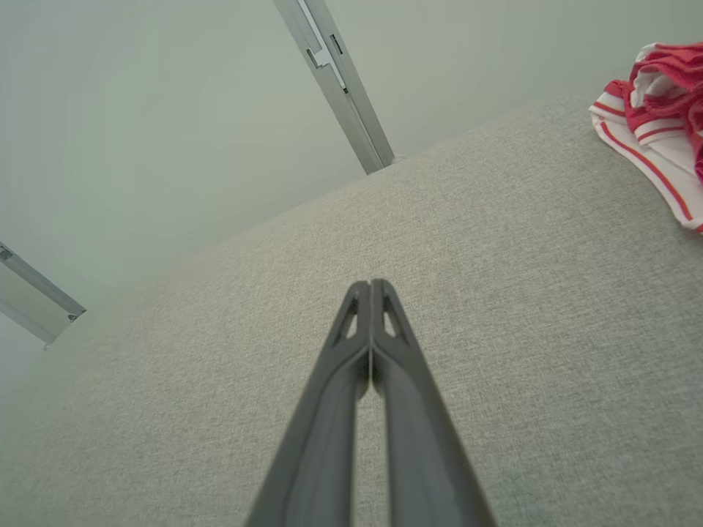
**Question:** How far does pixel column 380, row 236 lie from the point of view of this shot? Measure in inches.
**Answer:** 12.6 in.

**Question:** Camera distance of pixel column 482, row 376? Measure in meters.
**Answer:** 0.189 m.

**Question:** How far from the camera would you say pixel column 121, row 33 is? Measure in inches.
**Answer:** 25.1 in.

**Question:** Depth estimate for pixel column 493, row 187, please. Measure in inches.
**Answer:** 11.7 in.

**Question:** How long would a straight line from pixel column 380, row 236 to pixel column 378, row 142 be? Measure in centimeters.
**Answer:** 49.8 cm.

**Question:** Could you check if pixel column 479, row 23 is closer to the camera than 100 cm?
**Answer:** Yes.

